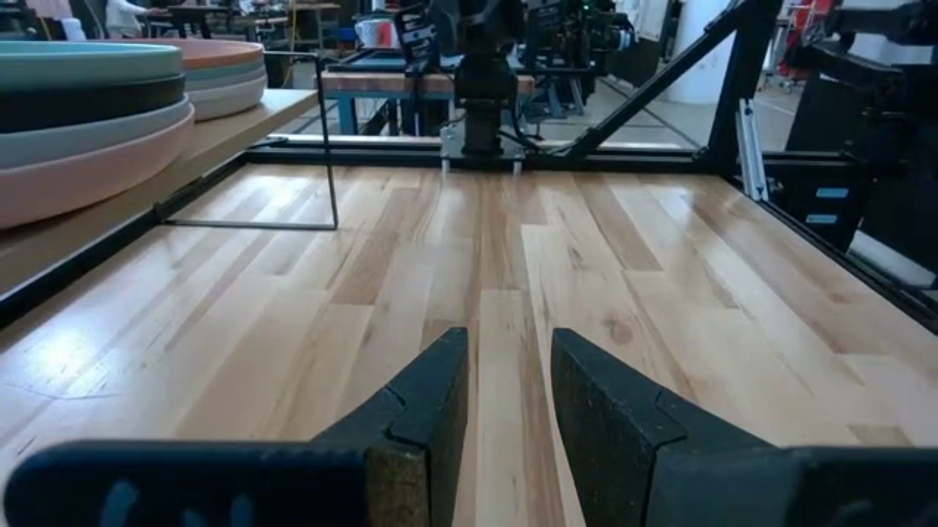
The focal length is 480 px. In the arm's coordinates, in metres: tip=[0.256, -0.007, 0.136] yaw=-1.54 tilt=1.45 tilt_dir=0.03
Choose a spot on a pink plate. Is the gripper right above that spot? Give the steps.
Pink plate: pixel (47, 189)
Going straight down, the gripper lands: below the picture
Gap right in the picture: about -0.158 m
Gap up in the picture: about 0.067 m
Picture right, in the arm's axes = (cos(yaw), sin(yaw)) = (cos(-1.54), sin(-1.54)) = (0.031, -1.000)
Picture up, in the arm's axes = (-sin(yaw), cos(yaw)) = (1.000, 0.031)
Move = gap right * picture right + gap up * picture up = -0.158 * (0.031, -1.000) + 0.067 * (1.000, 0.031) = (0.062, 0.160) m
Target = tip + move = (0.256, -0.007) + (0.062, 0.160) = (0.318, 0.153) m
Length of the move = sqrt(0.062^2 + 0.160^2) = 0.172 m
Lined up (within 0.02 m)? 0.172 >= 0.02, so no
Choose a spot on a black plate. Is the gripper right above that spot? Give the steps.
Black plate: pixel (63, 107)
Going straight down, the gripper lands: below the picture
Gap right in the picture: about -0.150 m
Gap up in the picture: about 0.077 m
Picture right, in the arm's axes = (cos(yaw), sin(yaw)) = (cos(-1.54), sin(-1.54)) = (0.031, -1.000)
Picture up, in the arm's axes = (-sin(yaw), cos(yaw)) = (1.000, 0.031)
Move = gap right * picture right + gap up * picture up = -0.150 * (0.031, -1.000) + 0.077 * (1.000, 0.031) = (0.072, 0.152) m
Target = tip + move = (0.256, -0.007) + (0.072, 0.152) = (0.328, 0.145) m
Length of the move = sqrt(0.072^2 + 0.152^2) = 0.168 m
Lined up (within 0.02 m)? 0.168 >= 0.02, so no
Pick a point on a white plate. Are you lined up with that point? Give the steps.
White plate: pixel (34, 147)
Going straight down, the gripper lands: below the picture
Gap right in the picture: about -0.155 m
Gap up in the picture: about 0.066 m
Picture right, in the arm's axes = (cos(yaw), sin(yaw)) = (cos(-1.54), sin(-1.54)) = (0.031, -1.000)
Picture up, in the arm's axes = (-sin(yaw), cos(yaw)) = (1.000, 0.031)
Move = gap right * picture right + gap up * picture up = -0.155 * (0.031, -1.000) + 0.066 * (1.000, 0.031) = (0.061, 0.157) m
Target = tip + move = (0.256, -0.007) + (0.061, 0.157) = (0.317, 0.150) m
Length of the move = sqrt(0.061^2 + 0.157^2) = 0.168 m
Lined up (within 0.02 m)? 0.168 >= 0.02, so no
